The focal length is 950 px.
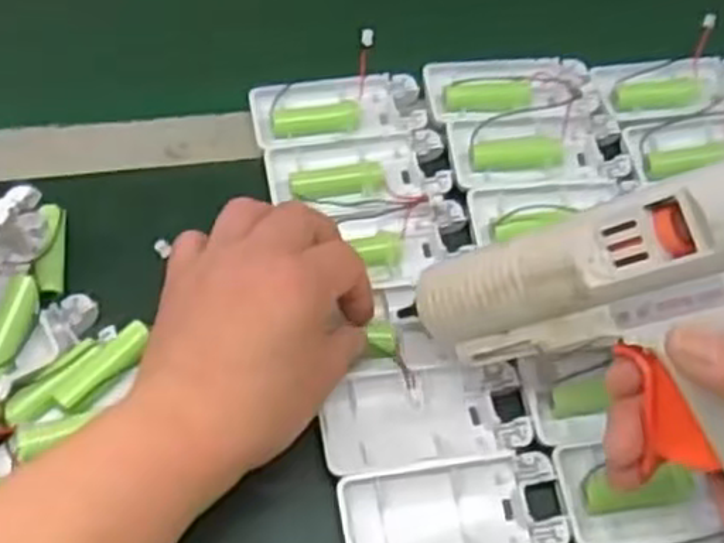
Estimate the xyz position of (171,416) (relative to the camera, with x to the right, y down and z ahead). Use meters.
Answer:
(-0.068, 0.051, 0.342)

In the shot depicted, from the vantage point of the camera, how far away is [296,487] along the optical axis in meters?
0.42

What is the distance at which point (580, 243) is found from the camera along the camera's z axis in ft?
1.20

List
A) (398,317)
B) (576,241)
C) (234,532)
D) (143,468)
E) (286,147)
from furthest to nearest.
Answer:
(286,147) → (398,317) → (234,532) → (576,241) → (143,468)

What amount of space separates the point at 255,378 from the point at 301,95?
219 mm

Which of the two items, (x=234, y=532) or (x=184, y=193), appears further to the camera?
(x=184, y=193)

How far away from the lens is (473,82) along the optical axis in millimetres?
541

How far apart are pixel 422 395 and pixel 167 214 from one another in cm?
16.3

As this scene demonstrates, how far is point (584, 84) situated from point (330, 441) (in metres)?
0.26

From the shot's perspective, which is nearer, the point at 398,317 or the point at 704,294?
the point at 704,294

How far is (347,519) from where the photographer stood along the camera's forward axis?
418 mm

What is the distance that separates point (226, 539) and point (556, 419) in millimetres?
160

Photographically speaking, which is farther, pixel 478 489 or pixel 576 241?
pixel 478 489

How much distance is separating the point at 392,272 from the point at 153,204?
13.0cm

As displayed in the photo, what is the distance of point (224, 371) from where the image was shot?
35.5 cm

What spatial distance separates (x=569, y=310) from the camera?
1.228 ft

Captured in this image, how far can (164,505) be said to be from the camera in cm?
33.8

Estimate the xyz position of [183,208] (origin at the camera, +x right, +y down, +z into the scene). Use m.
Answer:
(-0.095, -0.033, 0.498)

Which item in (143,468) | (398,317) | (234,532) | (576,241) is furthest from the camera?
(398,317)

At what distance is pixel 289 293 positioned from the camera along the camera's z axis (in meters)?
0.38

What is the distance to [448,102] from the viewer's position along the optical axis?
53.9cm

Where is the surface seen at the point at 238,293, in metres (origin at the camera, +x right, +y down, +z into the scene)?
(-0.049, 0.008, 0.372)

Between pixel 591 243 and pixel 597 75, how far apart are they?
0.23 m
